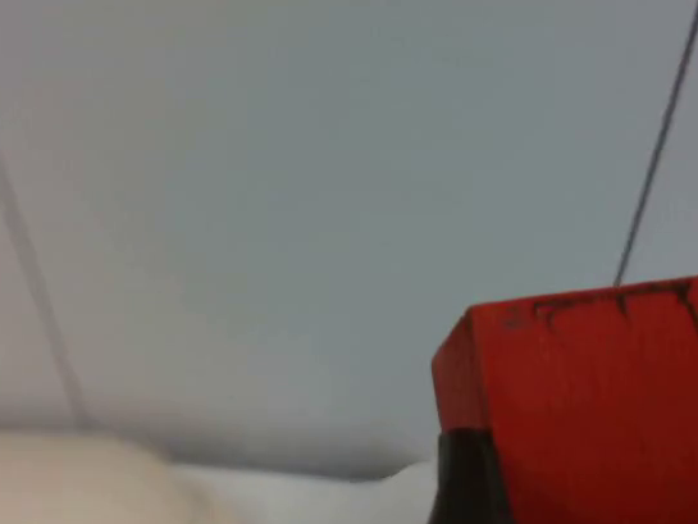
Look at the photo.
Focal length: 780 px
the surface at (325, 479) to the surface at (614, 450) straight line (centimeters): 54.2
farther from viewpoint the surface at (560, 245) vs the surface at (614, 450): surface at (560, 245)
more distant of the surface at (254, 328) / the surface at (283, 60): surface at (254, 328)
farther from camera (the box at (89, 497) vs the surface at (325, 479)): surface at (325, 479)
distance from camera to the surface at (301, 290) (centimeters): 52.8
